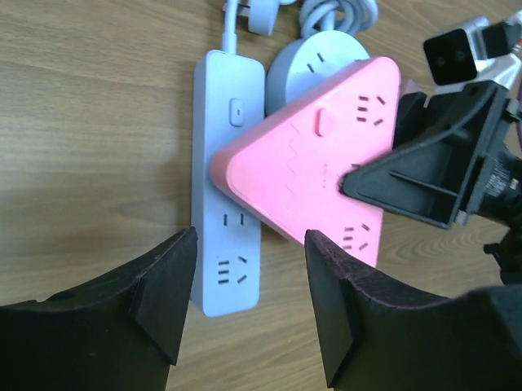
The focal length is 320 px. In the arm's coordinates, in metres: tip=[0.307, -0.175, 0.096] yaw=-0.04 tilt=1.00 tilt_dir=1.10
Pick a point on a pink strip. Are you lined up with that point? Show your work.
Pink strip: pixel (313, 171)
Going straight down, the gripper lands at: (199, 224)
Gap right in the picture ≈ 0.055 m
Gap up in the picture ≈ 0.032 m
Picture right, in the arm's axes = (cos(yaw), sin(yaw)) = (cos(-0.04), sin(-0.04)) = (0.999, -0.040)
Picture up, in the arm's axes = (-sin(yaw), cos(yaw)) = (0.040, 0.999)
Move = gap right × picture right + gap up × picture up = 0.055 × (0.999, -0.040) + 0.032 × (0.040, 0.999) = (0.056, 0.030) m
New position = tip + move = (0.307, -0.175) + (0.056, 0.030) = (0.363, -0.145) m
Distance to move = √(0.056² + 0.030²) = 0.064 m
Lined up (within 0.02 m)? 0.064 ≥ 0.02, so no
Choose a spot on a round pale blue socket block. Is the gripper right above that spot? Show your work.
Round pale blue socket block: pixel (313, 55)
Going straight down, the gripper lands at: (199, 224)
Gap right in the picture ≈ 0.082 m
Gap up in the picture ≈ 0.120 m
Picture right, in the arm's axes = (cos(yaw), sin(yaw)) = (cos(-0.04), sin(-0.04)) = (0.999, -0.040)
Picture up, in the arm's axes = (-sin(yaw), cos(yaw)) = (0.040, 0.999)
Move = gap right × picture right + gap up × picture up = 0.082 × (0.999, -0.040) + 0.120 × (0.040, 0.999) = (0.087, 0.117) m
New position = tip + move = (0.307, -0.175) + (0.087, 0.117) = (0.394, -0.058) m
Distance to move = √(0.087² + 0.117²) = 0.146 m
Lined up (within 0.02 m)? 0.146 ≥ 0.02, so no
